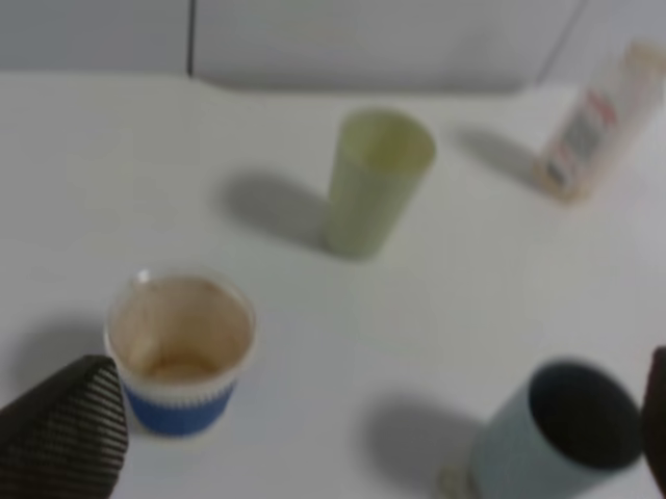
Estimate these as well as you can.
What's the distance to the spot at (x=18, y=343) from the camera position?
Around 387 mm.
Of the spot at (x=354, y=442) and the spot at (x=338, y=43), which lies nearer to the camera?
The spot at (x=354, y=442).
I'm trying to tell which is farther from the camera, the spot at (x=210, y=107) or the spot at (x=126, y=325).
The spot at (x=210, y=107).
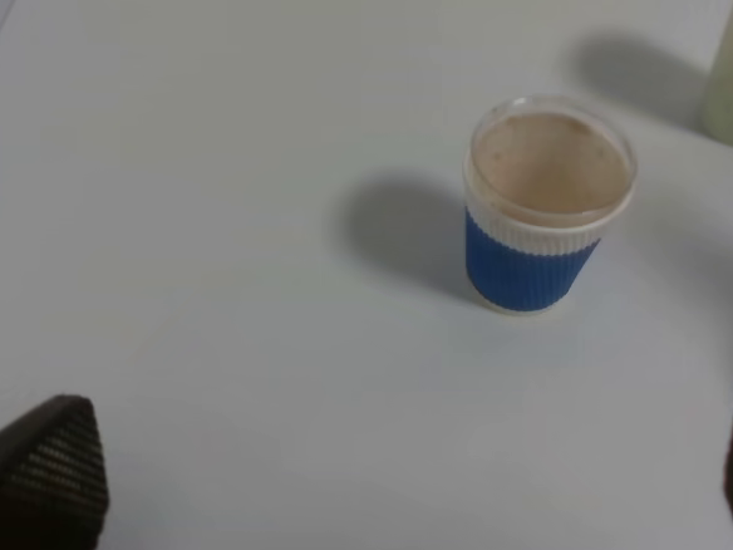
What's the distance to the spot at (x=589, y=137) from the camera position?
Around 349 mm.
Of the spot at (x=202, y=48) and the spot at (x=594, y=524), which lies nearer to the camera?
The spot at (x=594, y=524).
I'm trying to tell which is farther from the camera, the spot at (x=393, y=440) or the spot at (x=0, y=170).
The spot at (x=0, y=170).
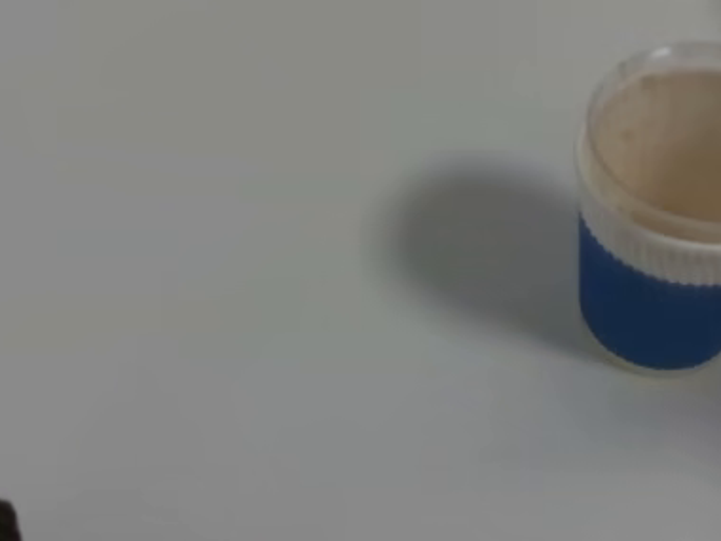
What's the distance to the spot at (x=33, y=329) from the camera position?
Around 427 mm.
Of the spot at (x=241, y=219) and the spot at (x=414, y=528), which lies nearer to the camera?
The spot at (x=414, y=528).
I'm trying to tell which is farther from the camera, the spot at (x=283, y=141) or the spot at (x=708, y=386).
The spot at (x=283, y=141).
